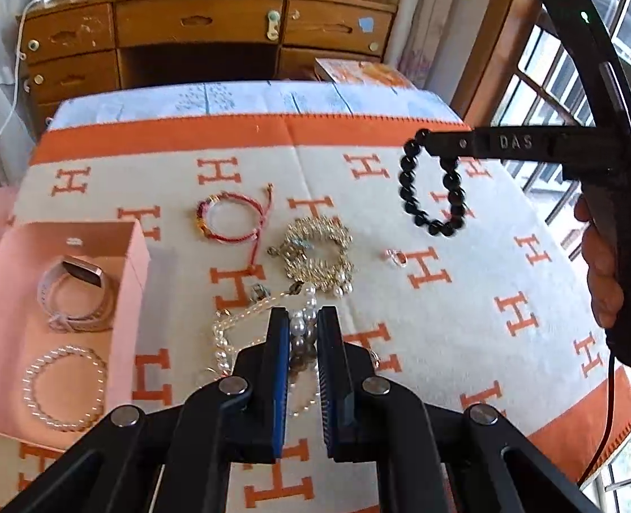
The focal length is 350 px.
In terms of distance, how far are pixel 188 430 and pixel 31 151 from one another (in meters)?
1.38

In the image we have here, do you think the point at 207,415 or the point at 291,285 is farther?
the point at 291,285

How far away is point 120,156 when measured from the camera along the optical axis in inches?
13.67

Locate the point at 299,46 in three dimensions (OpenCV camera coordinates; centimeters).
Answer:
(-4.2, -62.2, 90.1)

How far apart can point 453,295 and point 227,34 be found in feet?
3.03

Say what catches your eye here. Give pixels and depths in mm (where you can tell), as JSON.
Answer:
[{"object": "small ring", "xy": [395, 256]}, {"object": "orange-and-cream blanket", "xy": [468, 300], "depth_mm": 313}, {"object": "white wrap bracelet", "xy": [74, 295]}, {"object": "gold pearl brooch", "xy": [318, 247], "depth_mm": 319}, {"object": "wooden desk", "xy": [208, 29], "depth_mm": 797}, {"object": "red cord bracelet", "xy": [231, 216]}]

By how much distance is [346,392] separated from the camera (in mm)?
79

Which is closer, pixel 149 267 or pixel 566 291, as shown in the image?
pixel 149 267

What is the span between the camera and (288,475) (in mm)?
201

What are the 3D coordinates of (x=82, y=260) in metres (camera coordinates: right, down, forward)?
(-0.187, 0.006, 0.237)

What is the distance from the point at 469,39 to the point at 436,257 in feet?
2.68

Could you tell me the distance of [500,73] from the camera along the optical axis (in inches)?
30.46

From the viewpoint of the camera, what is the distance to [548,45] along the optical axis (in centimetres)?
65.2

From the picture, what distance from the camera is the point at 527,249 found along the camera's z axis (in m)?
0.37

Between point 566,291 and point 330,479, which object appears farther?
point 566,291

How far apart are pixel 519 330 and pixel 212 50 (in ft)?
3.40

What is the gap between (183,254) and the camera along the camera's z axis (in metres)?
0.29

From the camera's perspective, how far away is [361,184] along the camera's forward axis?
0.38m
